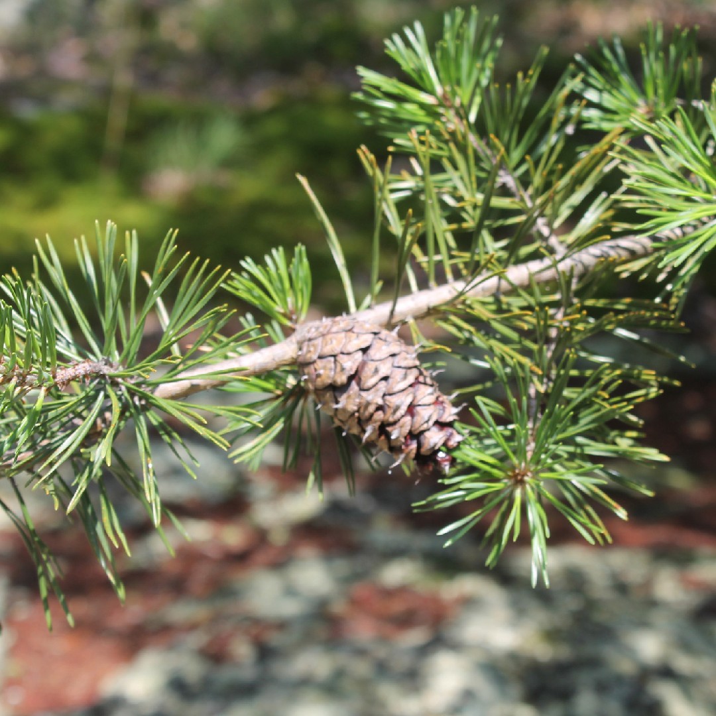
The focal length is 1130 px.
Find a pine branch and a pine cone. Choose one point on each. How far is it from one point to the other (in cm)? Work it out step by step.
Pine branch: at (412, 311), depth ≈ 28.8 cm
Pine cone: at (377, 390), depth ≈ 26.3 cm
Offset across the image ≈ 2.1 cm
Depth offset = 28.8 - 26.3 = 2.5 cm
Distance = √(offset across the image² + depth offset²) = √(2.1² + 2.5²) = 3.3 cm
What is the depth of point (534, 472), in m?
0.267
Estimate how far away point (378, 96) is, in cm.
33.2
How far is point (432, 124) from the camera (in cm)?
32.8
